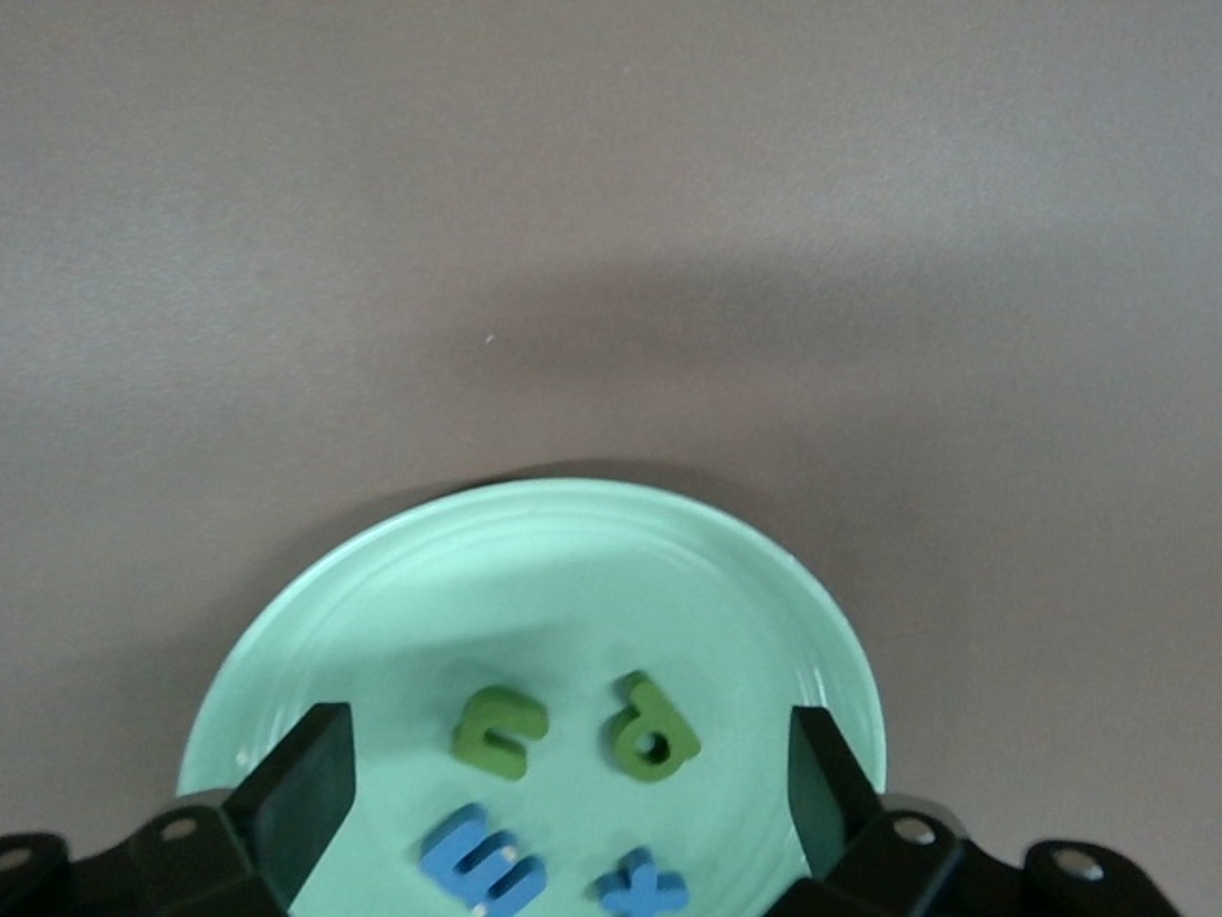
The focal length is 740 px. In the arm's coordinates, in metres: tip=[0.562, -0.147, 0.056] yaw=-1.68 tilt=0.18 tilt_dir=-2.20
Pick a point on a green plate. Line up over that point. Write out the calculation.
Green plate: at (548, 591)
Going straight down, the gripper lands at: (552, 642)
Offset right in the image ~ -0.001 m
Offset up in the image ~ 0.016 m
Image right, in the arm's axes = (cos(yaw), sin(yaw)) = (cos(-1.68), sin(-1.68)) = (-0.109, -0.994)
Image up, in the arm's axes = (-sin(yaw), cos(yaw)) = (0.994, -0.109)
Move = offset right * image right + offset up * image up = -0.001 * (-0.109, -0.994) + 0.016 * (0.994, -0.109) = (0.016, -0.001) m
Target = tip + move = (0.562, -0.147) + (0.016, -0.001) = (0.578, -0.148) m
Distance to move = sqrt(0.016**2 + (-0.001)**2) = 0.016 m
Already lined up (within 0.02 m)? 0.016 < 0.02, so yes
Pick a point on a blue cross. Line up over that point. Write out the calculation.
Blue cross: at (638, 889)
Going straight down, the gripper lands at: (552, 642)
Offset right in the image ~ 0.025 m
Offset up in the image ~ -0.086 m
Image right, in the arm's axes = (cos(yaw), sin(yaw)) = (cos(-1.68), sin(-1.68)) = (-0.109, -0.994)
Image up, in the arm's axes = (-sin(yaw), cos(yaw)) = (0.994, -0.109)
Move = offset right * image right + offset up * image up = 0.025 * (-0.109, -0.994) + (-0.086) * (0.994, -0.109) = (-0.088, -0.015) m
Target = tip + move = (0.562, -0.147) + (-0.088, -0.015) = (0.474, -0.162) m
Distance to move = sqrt((-0.088)**2 + (-0.015)**2) = 0.089 m
Already lined up (within 0.02 m)? 0.089 >= 0.02, so no
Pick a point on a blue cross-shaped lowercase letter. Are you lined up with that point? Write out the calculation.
Blue cross-shaped lowercase letter: at (468, 860)
Going straight down, the gripper lands at: (552, 642)
Offset right in the image ~ -0.028 m
Offset up in the image ~ -0.071 m
Image right, in the arm's axes = (cos(yaw), sin(yaw)) = (cos(-1.68), sin(-1.68)) = (-0.109, -0.994)
Image up, in the arm's axes = (-sin(yaw), cos(yaw)) = (0.994, -0.109)
Move = offset right * image right + offset up * image up = -0.028 * (-0.109, -0.994) + (-0.071) * (0.994, -0.109) = (-0.068, 0.036) m
Target = tip + move = (0.562, -0.147) + (-0.068, 0.036) = (0.494, -0.111) m
Distance to move = sqrt((-0.068)**2 + 0.036**2) = 0.077 m
Lined up (within 0.02 m)? 0.077 >= 0.02, so no
